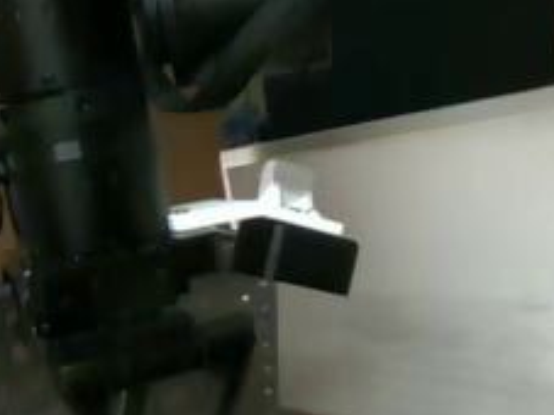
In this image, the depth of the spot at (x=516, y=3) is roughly 196.8 cm.
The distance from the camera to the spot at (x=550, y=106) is 73.8 cm.
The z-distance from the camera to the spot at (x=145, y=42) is 29.0 cm.
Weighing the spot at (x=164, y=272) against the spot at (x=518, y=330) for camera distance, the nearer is the spot at (x=164, y=272).
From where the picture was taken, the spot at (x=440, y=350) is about 89.6 cm away.
